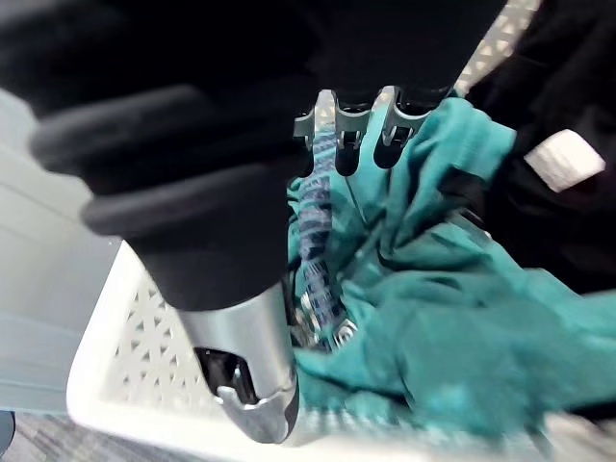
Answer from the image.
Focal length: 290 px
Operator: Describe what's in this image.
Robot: A black and silver gripper reaches into a white perforated basket holding teal and black fabric, with a patterned strap among it.
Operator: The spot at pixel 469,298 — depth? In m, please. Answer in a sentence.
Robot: It's roughly 0.148 m from the lens.
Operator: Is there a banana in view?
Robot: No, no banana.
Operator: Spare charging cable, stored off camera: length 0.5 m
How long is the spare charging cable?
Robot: The spare charging cable is 0.5 m long.
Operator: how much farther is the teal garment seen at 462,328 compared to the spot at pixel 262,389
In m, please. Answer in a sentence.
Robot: Depth difference is 0.065 m.
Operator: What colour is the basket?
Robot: The basket is white.
